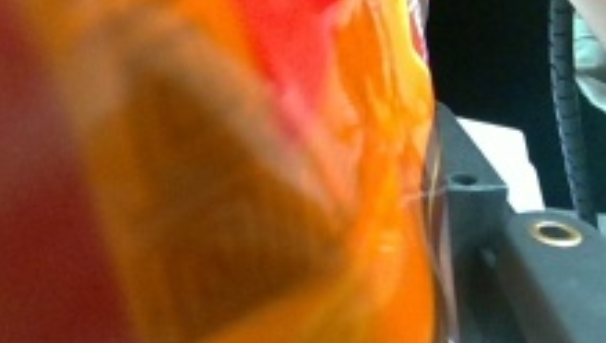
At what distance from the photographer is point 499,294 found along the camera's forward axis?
8.5 cm

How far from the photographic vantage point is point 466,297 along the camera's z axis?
9.1 cm

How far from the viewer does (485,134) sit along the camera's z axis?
0.506m

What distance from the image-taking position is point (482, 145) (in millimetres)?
490
